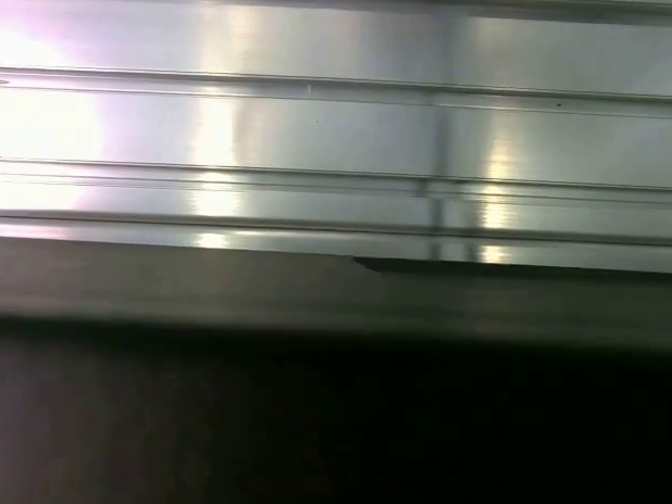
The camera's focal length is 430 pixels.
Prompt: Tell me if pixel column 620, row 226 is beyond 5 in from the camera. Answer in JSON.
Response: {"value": true}

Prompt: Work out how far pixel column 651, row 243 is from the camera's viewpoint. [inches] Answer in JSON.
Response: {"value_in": 8.3}

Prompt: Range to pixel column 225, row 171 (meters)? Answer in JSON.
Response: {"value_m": 0.199}

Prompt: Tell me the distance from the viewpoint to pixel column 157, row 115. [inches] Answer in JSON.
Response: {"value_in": 7.6}

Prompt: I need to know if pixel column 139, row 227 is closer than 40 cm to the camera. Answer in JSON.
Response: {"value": true}

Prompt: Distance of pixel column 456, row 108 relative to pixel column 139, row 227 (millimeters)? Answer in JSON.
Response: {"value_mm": 163}

